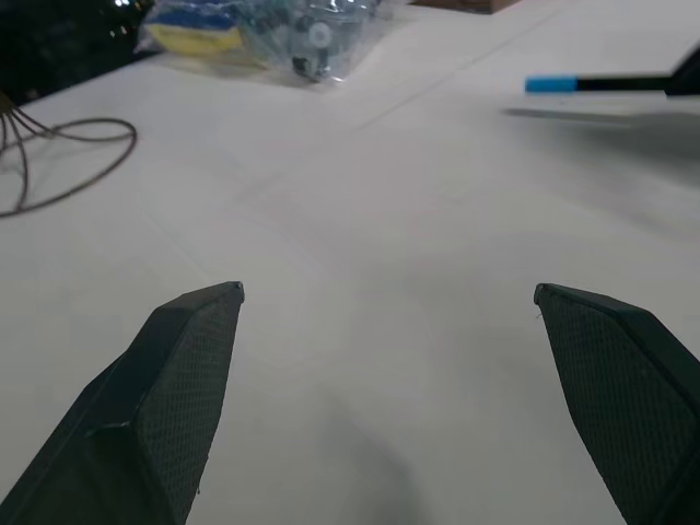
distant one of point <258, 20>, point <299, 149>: point <258, 20>
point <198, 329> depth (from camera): 76 mm
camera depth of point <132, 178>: 346 mm
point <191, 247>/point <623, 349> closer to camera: point <623, 349>
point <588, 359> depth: 81 mm
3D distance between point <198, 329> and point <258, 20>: 456 mm
